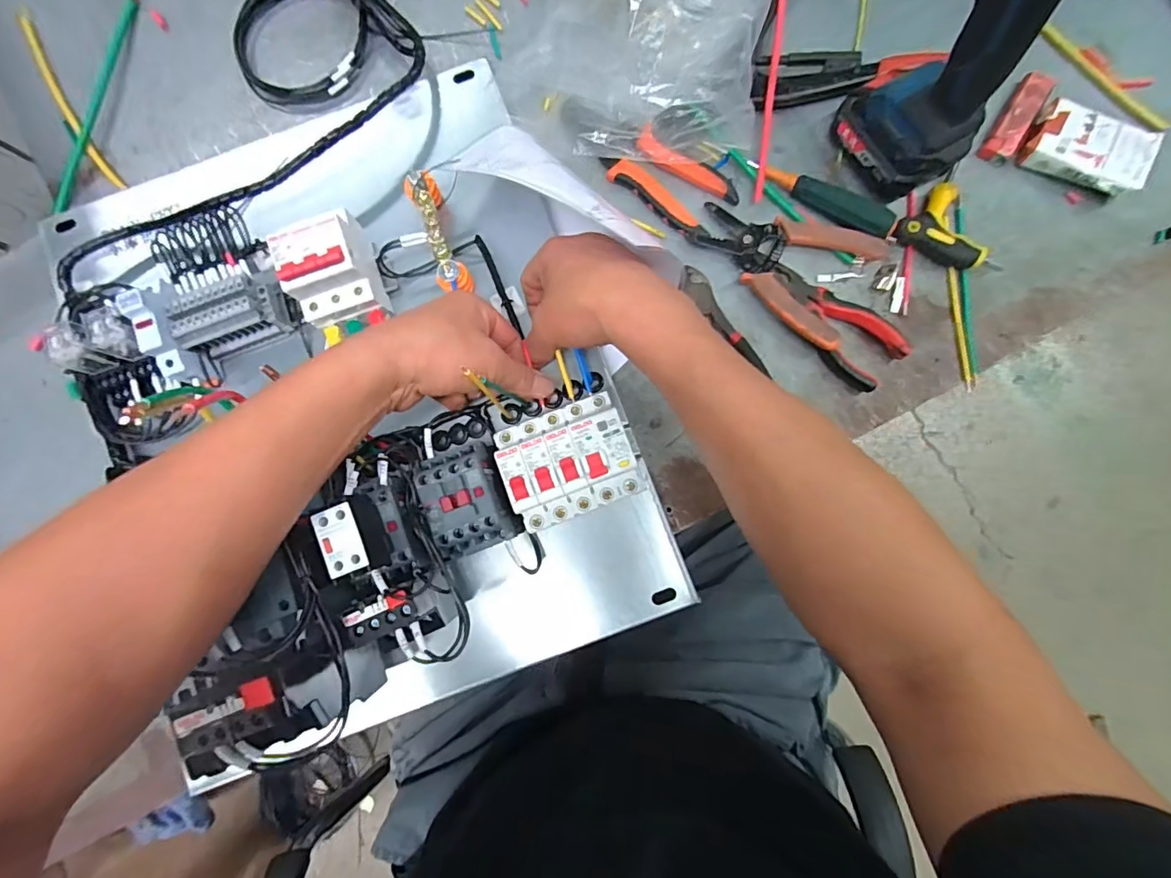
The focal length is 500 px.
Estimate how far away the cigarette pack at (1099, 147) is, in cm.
41.8
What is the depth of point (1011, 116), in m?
0.421
